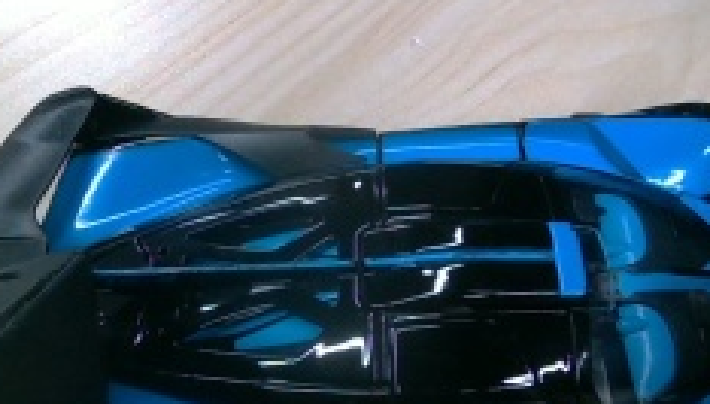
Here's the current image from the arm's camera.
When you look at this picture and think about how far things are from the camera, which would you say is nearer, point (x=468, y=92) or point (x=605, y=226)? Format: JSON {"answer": "point (x=605, y=226)"}
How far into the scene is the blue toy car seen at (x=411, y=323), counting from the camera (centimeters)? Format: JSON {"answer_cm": 8.5}
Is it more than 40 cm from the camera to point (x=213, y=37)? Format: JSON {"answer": false}
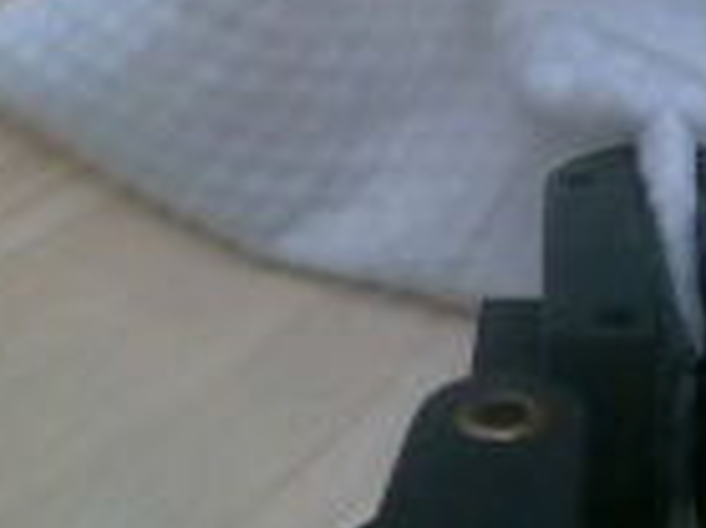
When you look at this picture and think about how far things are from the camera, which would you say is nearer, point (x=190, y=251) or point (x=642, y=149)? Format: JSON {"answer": "point (x=642, y=149)"}
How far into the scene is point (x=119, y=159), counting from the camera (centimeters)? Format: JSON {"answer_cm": 11.7}
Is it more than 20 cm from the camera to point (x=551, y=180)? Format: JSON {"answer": false}
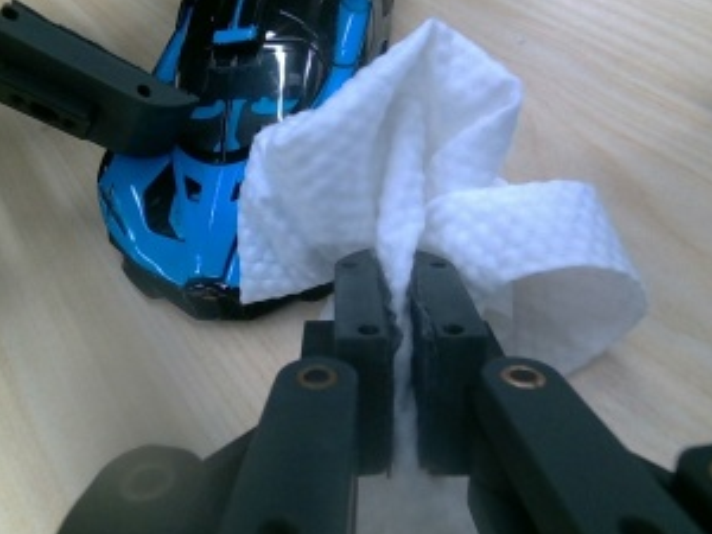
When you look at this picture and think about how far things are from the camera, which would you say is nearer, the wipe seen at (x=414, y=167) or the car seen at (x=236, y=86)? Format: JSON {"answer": "wipe"}
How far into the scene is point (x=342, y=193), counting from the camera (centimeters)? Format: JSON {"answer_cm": 9.0}
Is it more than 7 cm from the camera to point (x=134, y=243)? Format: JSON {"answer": true}
